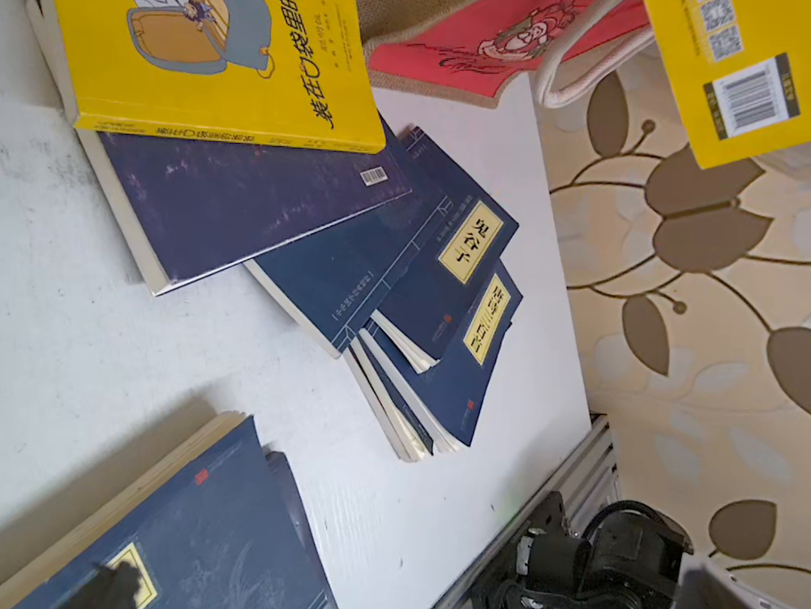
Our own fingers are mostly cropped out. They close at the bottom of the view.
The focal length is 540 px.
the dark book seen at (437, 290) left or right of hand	right
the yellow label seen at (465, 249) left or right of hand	right
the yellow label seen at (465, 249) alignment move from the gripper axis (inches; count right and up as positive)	2.0, -3.6
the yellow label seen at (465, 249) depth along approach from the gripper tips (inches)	14.3
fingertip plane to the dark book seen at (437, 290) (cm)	31.4
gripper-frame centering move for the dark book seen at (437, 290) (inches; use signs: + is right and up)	1.0, -4.0
